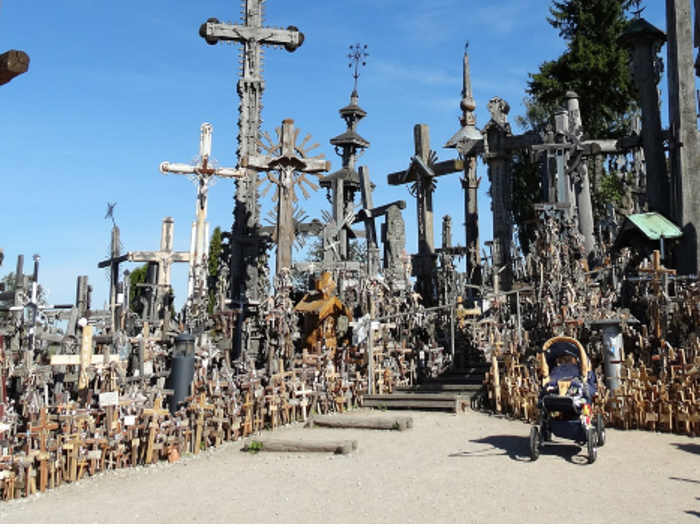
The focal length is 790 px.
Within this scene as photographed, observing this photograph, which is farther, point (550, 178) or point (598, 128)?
point (598, 128)

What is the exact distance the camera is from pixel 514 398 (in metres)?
13.0

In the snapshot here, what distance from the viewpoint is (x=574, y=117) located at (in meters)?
17.8

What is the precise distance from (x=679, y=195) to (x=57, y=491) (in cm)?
1359

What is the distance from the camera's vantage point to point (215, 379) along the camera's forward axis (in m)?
12.0

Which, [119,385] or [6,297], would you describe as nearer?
[119,385]

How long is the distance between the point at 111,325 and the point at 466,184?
9603mm

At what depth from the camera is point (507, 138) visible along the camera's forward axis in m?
18.9

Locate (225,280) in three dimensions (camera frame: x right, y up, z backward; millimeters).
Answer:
(-3334, -511, -21927)

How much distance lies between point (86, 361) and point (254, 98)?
1304 centimetres

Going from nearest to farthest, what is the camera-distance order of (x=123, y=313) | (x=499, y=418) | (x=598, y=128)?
(x=499, y=418), (x=123, y=313), (x=598, y=128)

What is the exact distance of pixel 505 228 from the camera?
18687 millimetres

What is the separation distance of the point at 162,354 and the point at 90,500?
381 cm

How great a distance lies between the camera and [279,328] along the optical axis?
576 inches

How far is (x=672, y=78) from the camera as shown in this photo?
683 inches

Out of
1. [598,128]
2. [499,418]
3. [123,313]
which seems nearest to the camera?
[499,418]

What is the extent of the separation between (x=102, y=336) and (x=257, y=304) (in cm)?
477

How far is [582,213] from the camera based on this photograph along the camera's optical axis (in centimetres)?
1738

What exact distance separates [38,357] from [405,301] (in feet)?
24.0

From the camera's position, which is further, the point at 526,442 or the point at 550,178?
the point at 550,178

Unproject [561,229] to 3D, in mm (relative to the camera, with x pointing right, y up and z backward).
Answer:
(4369, 666, -15917)

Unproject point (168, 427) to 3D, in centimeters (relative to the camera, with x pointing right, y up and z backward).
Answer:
(-241, -223, -1092)

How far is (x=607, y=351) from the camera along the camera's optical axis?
35.9 feet
